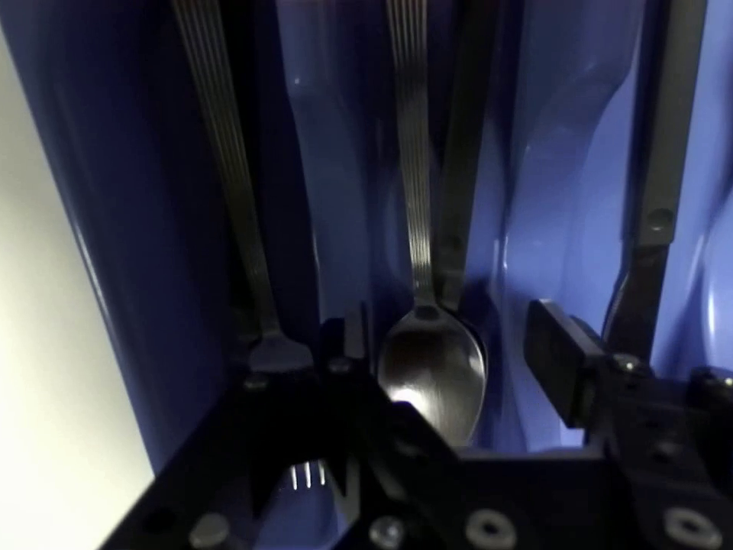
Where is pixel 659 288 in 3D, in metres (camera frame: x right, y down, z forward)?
(0.106, 0.005, 0.194)

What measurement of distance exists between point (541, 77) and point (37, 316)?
0.215 m

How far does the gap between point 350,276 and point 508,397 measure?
7.9 centimetres

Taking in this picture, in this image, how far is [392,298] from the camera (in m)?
0.204

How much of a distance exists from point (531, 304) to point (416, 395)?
5.5 cm

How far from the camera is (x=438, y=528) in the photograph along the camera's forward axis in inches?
2.79

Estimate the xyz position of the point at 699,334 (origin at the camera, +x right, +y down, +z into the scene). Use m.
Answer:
(0.123, 0.022, 0.199)

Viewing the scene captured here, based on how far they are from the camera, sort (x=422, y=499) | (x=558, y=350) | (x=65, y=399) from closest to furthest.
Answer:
(x=422, y=499)
(x=558, y=350)
(x=65, y=399)

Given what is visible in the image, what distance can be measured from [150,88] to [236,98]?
2.9 cm

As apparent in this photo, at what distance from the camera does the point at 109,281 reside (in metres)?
0.160

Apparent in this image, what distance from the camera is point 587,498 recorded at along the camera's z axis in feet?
0.276

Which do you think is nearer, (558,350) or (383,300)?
(558,350)

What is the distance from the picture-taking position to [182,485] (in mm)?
87

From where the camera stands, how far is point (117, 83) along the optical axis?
0.151m

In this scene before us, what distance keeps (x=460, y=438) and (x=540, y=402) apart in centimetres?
3.3

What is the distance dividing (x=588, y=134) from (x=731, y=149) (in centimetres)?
5.7

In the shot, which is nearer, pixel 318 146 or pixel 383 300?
pixel 318 146

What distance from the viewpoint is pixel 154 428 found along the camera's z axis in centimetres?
18.8

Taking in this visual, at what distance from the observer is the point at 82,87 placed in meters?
0.139

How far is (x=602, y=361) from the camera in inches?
5.13

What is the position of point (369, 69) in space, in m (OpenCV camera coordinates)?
(0.001, -0.064, 0.163)

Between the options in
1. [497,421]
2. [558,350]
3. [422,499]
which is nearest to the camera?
[422,499]

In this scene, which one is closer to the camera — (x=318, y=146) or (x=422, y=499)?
(x=422, y=499)
